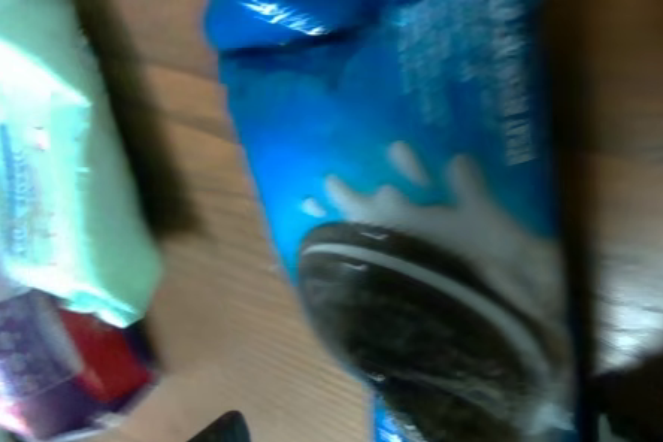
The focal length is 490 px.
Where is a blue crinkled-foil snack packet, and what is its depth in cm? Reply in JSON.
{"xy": [384, 88], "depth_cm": 6.8}
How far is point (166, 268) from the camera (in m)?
0.180
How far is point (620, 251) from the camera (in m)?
0.078
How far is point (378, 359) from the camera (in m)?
0.080
